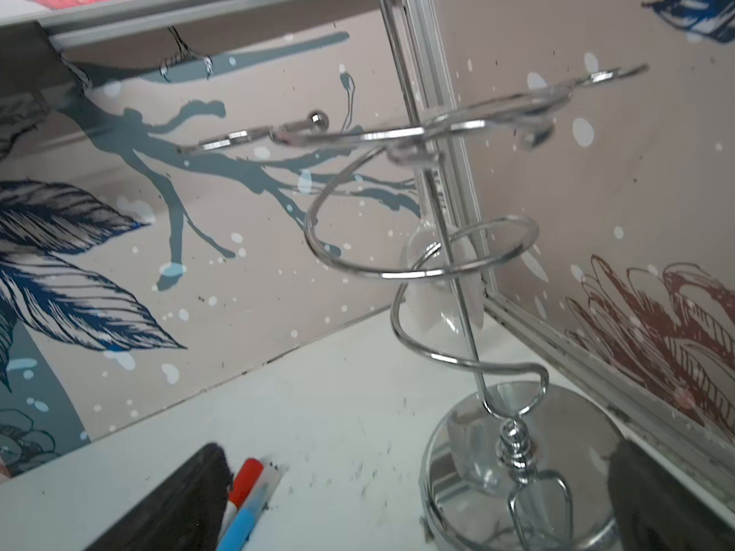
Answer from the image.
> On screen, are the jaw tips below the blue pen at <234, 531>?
No.
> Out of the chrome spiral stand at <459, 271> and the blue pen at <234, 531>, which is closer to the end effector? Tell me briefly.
The answer is the chrome spiral stand.
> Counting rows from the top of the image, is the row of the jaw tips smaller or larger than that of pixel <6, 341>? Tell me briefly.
The row number is larger for the jaw tips.
